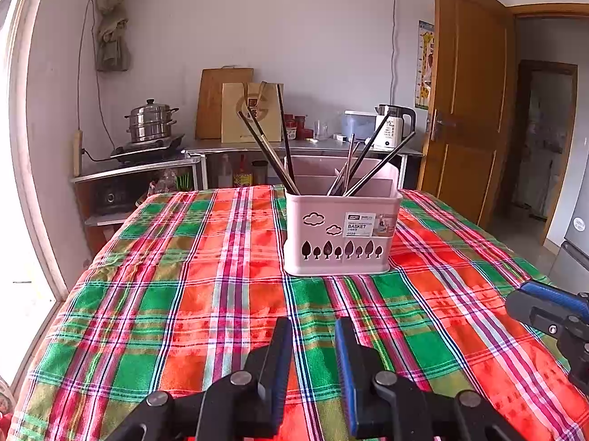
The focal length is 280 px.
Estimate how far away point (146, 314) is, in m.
0.271
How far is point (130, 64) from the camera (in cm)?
109.4
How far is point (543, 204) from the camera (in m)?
2.937
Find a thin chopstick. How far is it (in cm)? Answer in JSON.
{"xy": [363, 181], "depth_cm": 34.6}
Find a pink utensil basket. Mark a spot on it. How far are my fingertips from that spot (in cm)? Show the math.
Where the fingertips would meet: at (316, 326), depth: about 13.1 cm
Pink utensil basket: at (335, 236), depth: about 35.0 cm
Forward = object depth - fingertip depth = 35.0 - 13.1 = 21.9 cm
Right of the fingertips: about 2.5 cm
Down from the fingertips: about -5.7 cm
Total distance = sqrt(forward^2 + right^2 + down^2) = sqrt(21.9^2 + 2.5^2 + (-5.7)^2) = 22.8 cm
